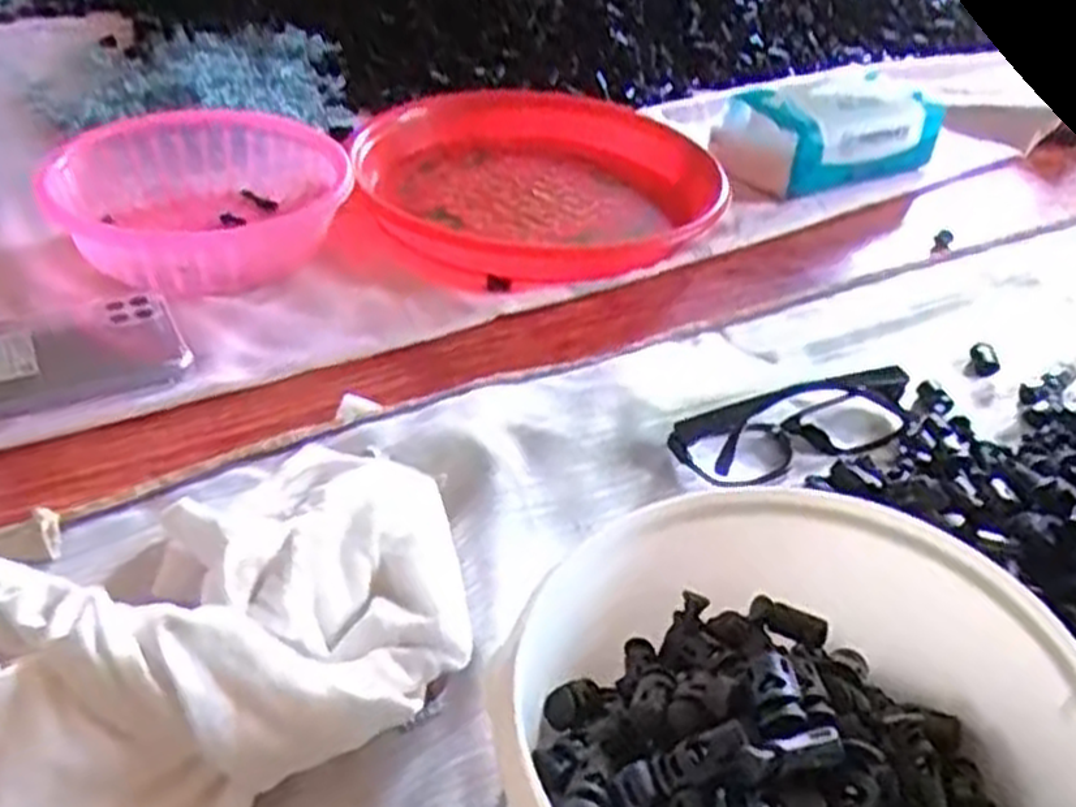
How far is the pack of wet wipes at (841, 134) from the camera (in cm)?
71.9
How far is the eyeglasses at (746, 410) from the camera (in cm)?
46.8
